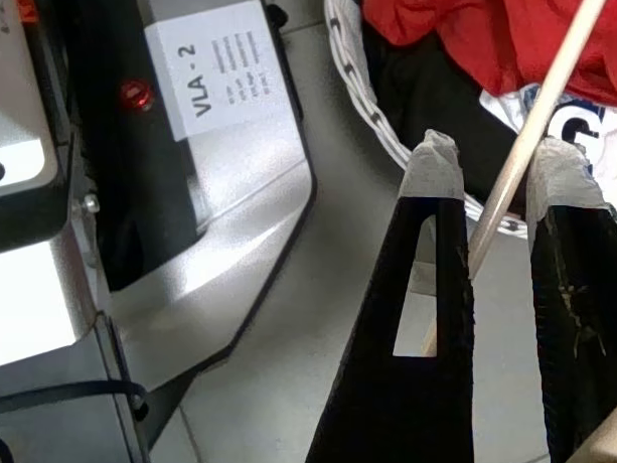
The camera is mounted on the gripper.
Which is nearer to us in this shot, pixel x=324, y=244 or pixel x=183, y=162?
pixel x=183, y=162

What's the depth of pixel x=211, y=62 in this frame?
It's about 21.8 in away.

Estimate how far from the lens pixel x=173, y=207 is.
I'd estimate 21.9 in.

Give me the range from the camera to pixel x=329, y=168.
Somewhere near 30.3 in.

